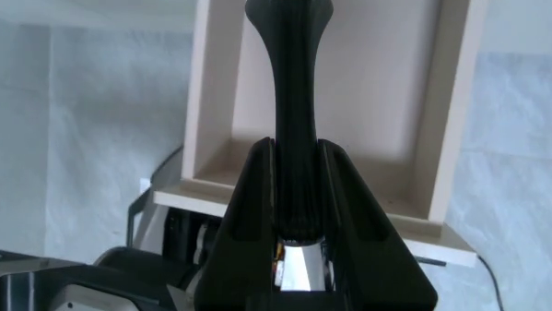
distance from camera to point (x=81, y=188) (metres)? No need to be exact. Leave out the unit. 1.19
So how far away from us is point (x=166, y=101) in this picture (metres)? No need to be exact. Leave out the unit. 1.06
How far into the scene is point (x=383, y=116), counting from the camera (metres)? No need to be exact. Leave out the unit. 0.53
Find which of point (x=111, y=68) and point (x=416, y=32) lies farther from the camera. point (x=111, y=68)
